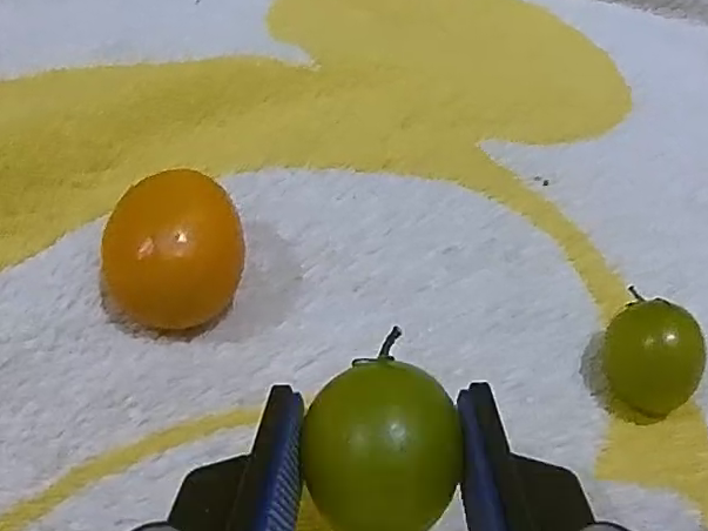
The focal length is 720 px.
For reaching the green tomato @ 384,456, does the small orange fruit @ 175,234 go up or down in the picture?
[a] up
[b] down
b
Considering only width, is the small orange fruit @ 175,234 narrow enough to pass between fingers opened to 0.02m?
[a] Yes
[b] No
b
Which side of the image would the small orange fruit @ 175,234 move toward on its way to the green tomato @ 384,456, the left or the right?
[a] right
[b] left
a
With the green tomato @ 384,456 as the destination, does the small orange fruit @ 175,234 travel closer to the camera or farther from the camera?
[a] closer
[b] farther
a
